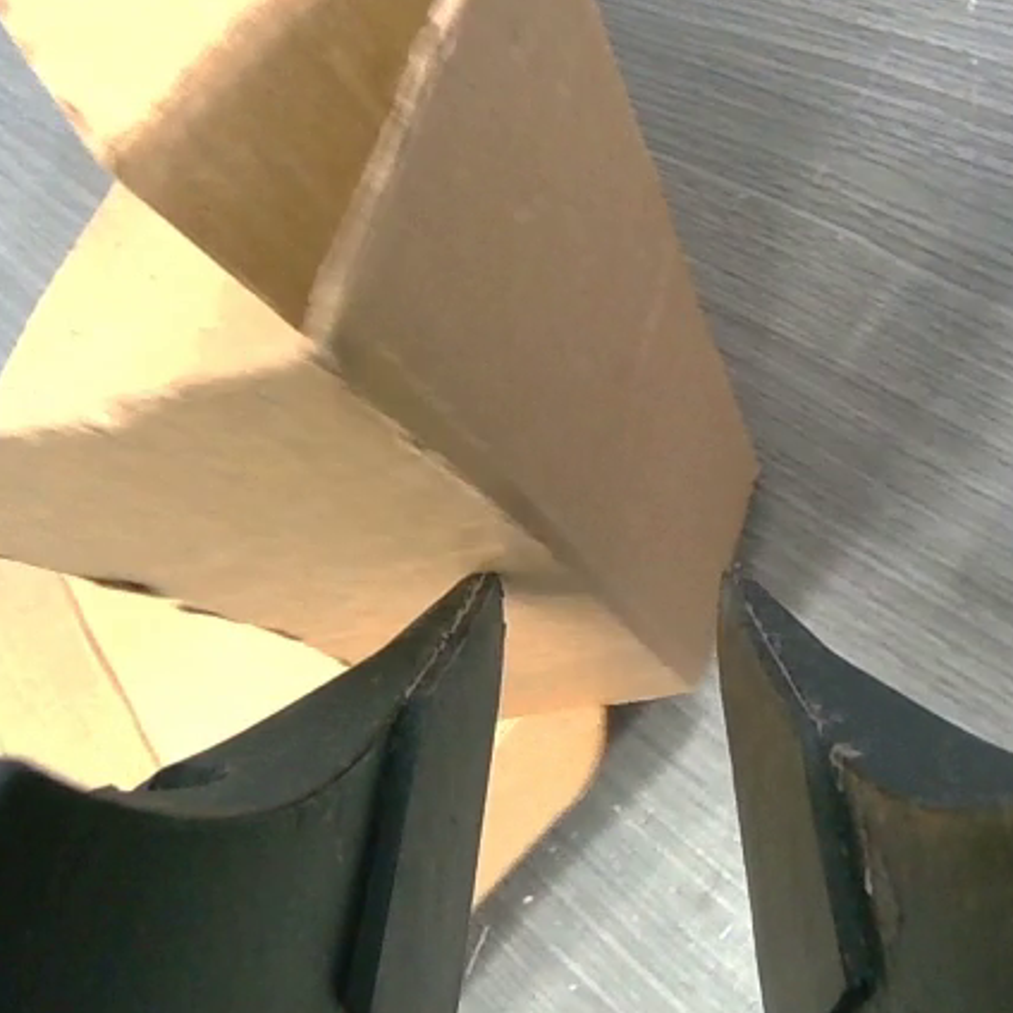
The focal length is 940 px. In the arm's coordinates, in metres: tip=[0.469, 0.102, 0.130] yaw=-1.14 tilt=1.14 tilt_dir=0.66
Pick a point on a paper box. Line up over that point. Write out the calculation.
Paper box: at (414, 381)
Where the gripper would land: (793, 626)
Gap right in the image ~ 0.004 m
Gap up in the image ~ 0.018 m
Image right, in the arm's axes = (cos(yaw), sin(yaw)) = (cos(-1.14), sin(-1.14)) = (0.418, -0.909)
Image up, in the arm's axes = (-sin(yaw), cos(yaw)) = (0.909, 0.418)
Move = gap right * image right + gap up * image up = 0.004 * (0.418, -0.909) + 0.018 * (0.909, 0.418) = (0.018, 0.004) m
New position = tip + move = (0.469, 0.102) + (0.018, 0.004) = (0.487, 0.106) m
Distance to move = sqrt(0.018**2 + 0.004**2) = 0.018 m
Lined up before moving (within 0.02 m)? 0.018 < 0.02, so yes
